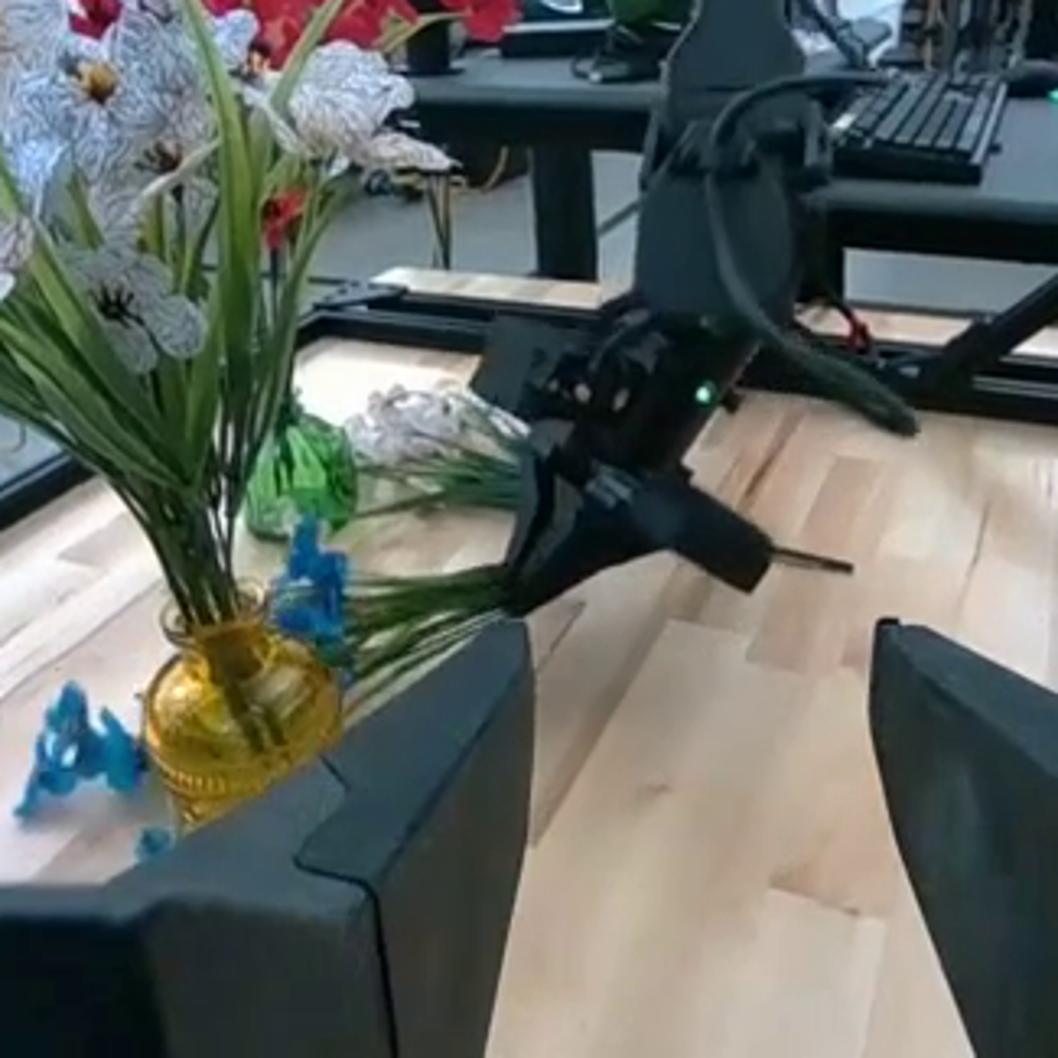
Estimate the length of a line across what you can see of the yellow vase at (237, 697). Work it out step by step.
True size ≈ 5.7 cm
Opposite edges: (145, 743), (314, 659)
Apparent size = √((314 - 145)² + (743 - 659)²) = 189 px
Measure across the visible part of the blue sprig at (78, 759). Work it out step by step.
True size ≈ 4.8 cm
Opposite edges: (33, 747), (139, 777)
Apparent size = √((139 - 33)² + (777 - 747)²) = 110 px
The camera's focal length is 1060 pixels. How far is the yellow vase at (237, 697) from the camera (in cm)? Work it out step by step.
Distance from the camera = focal length · true size / apparent size = 1060 · 5.7 / 189 = 32.0 cm
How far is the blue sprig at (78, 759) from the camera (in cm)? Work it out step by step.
Distance from the camera = focal length · true size / apparent size = 1060 · 4.8 / 110 = 46.3 cm
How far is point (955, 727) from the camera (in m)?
0.08
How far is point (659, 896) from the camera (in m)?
0.38
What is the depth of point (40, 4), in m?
0.16
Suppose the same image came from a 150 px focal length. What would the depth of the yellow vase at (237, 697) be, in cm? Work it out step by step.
Distance from the camera = focal length · true size / apparent size = 150 · 5.7 / 189 = 4.5 cm
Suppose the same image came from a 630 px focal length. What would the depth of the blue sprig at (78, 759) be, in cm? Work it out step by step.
Distance from the camera = focal length · true size / apparent size = 630 · 4.8 / 110 = 27.5 cm
